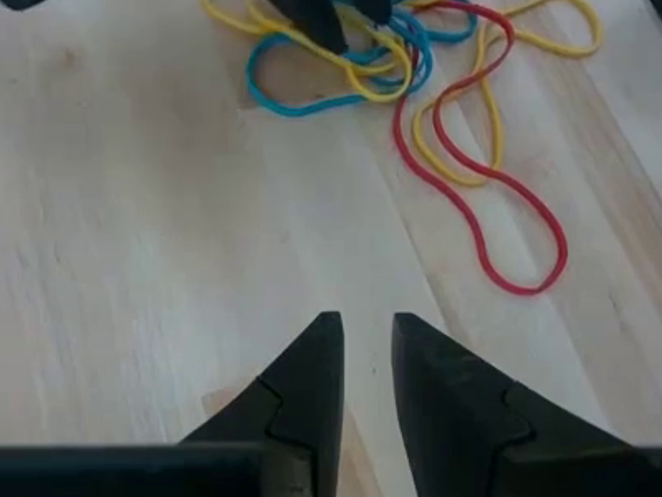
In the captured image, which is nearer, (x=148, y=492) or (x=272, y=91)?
(x=148, y=492)

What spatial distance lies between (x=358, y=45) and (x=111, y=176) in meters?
0.112

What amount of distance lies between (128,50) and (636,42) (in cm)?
24.0

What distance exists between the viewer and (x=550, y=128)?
234 mm

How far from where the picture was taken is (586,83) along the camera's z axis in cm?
24.9

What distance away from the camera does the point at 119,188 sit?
0.176 meters

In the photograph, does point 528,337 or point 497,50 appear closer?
point 528,337

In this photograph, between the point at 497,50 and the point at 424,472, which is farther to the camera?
the point at 497,50

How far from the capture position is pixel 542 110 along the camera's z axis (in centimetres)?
23.6

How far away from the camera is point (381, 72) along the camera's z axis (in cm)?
21.8

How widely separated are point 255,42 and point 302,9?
0.042 meters

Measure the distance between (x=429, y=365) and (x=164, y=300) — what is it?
11.1 cm

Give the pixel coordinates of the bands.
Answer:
(399,55)

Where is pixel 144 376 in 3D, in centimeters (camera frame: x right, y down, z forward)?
(-5.6, 3.9, 16.1)

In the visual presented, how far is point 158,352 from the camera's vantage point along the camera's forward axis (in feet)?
0.537

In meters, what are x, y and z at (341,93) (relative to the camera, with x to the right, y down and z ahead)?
(0.004, -0.061, 0.211)

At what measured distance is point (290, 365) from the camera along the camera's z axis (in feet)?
0.262

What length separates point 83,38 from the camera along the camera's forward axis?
0.189 metres
